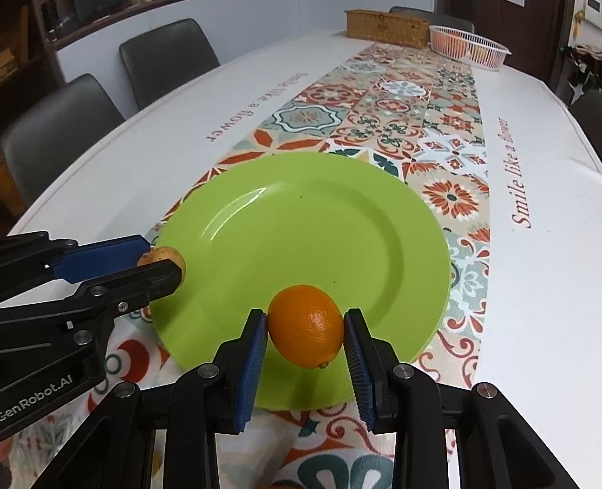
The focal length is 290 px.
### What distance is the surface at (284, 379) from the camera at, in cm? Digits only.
14.5

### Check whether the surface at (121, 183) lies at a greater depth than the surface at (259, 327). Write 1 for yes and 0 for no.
1

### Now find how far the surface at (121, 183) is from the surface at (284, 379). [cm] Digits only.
30.7

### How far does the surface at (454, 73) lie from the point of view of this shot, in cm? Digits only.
51.1

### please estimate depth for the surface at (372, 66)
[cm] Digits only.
50.9

